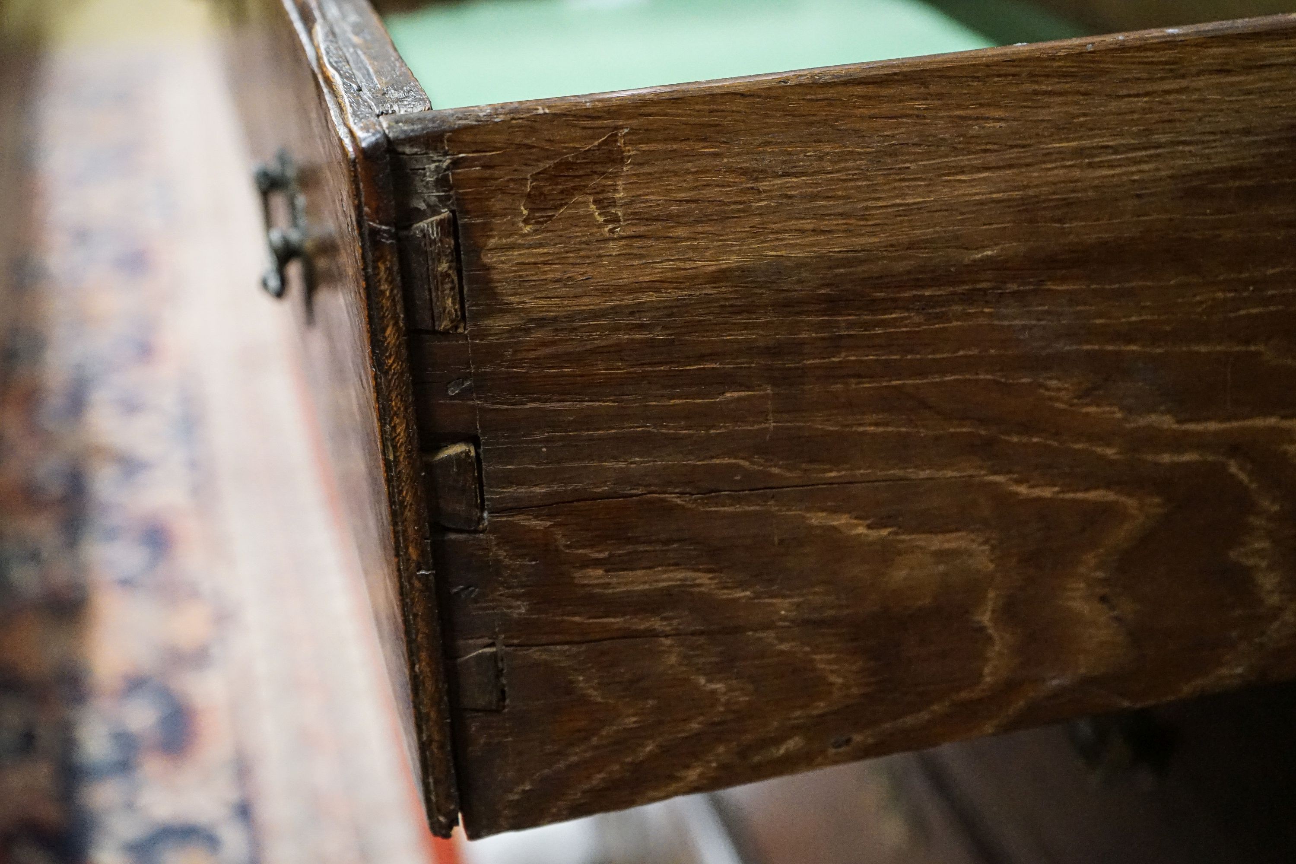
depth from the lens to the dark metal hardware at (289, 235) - 23 inches.
